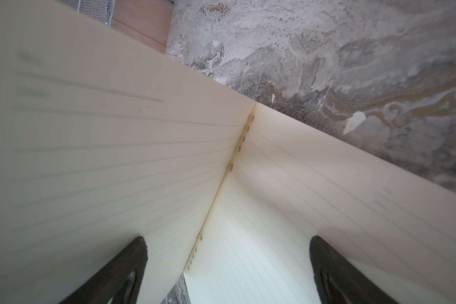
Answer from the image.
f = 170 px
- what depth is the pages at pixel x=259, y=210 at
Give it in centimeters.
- About 12.7 cm
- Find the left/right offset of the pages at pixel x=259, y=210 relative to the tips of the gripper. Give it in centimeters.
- Right by 2.1 cm
